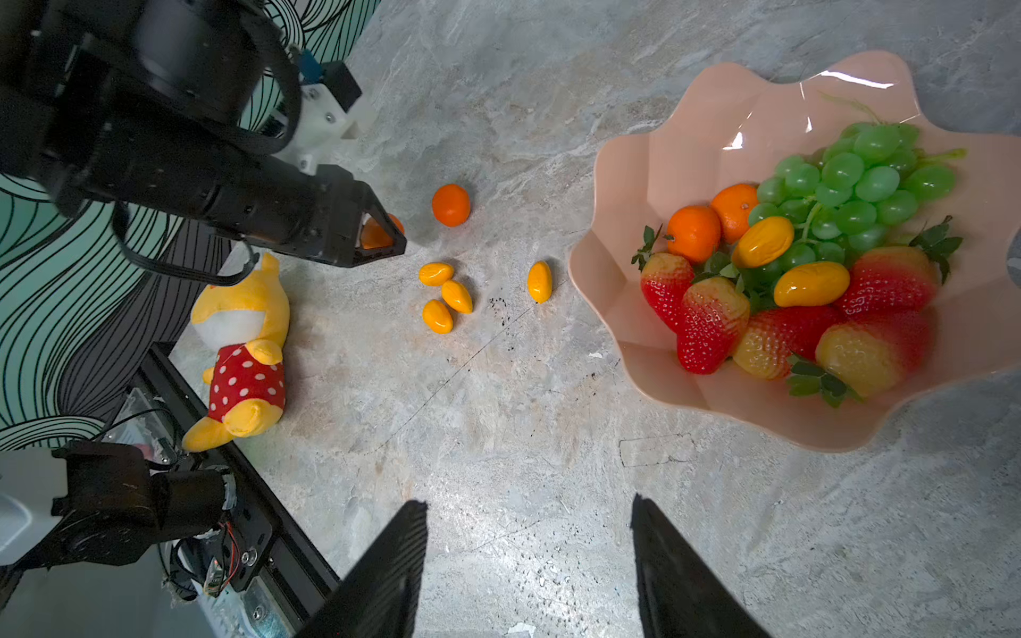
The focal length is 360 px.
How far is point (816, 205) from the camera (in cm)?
23.6
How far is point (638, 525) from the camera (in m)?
0.095
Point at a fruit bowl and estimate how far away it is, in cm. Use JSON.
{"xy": [742, 120], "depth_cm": 27.8}
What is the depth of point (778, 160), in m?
0.276
